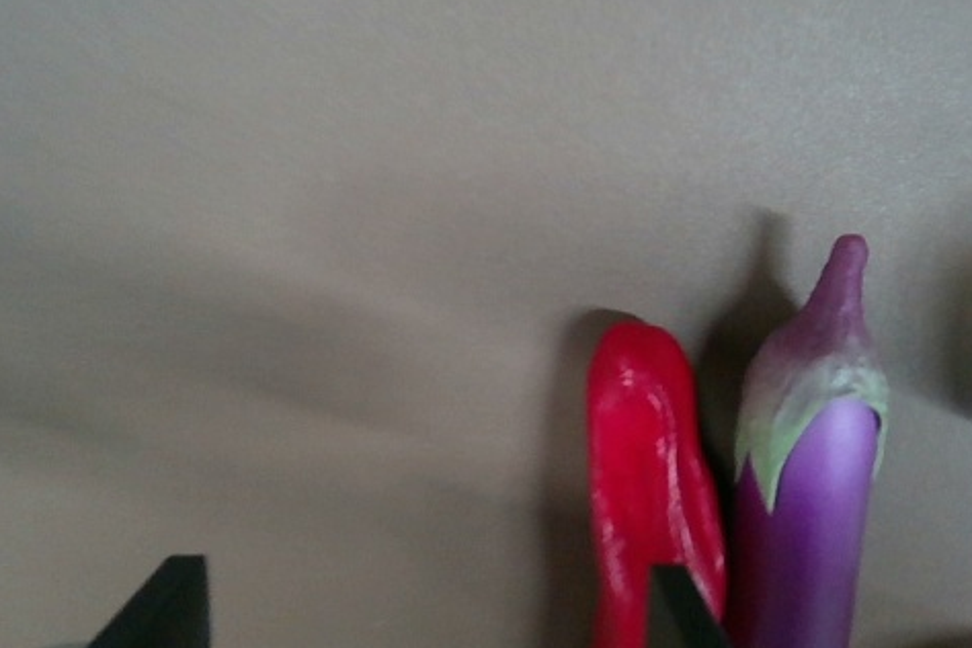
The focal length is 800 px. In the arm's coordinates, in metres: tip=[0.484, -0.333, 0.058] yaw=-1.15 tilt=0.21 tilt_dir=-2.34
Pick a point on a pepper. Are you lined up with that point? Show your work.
Pepper: pixel (657, 517)
Where the gripper would land: (422, 458)
Offset right in the picture ≈ 0.061 m
Offset up in the picture ≈ -0.005 m
Picture right, in the arm's axes = (cos(yaw), sin(yaw)) = (cos(-1.15), sin(-1.15)) = (0.408, -0.913)
Picture up, in the arm's axes = (-sin(yaw), cos(yaw)) = (0.913, 0.408)
Move = offset right · picture right + offset up · picture up = 0.061 · (0.408, -0.913) + (-0.005) · (0.913, 0.408) = (0.020, -0.058) m
New position = tip + move = (0.484, -0.333) + (0.020, -0.058) = (0.504, -0.391) m
Length of the move = √(0.020² + (-0.058)²) = 0.061 m
Lined up (within 0.02 m)? 0.061 ≥ 0.02, so no
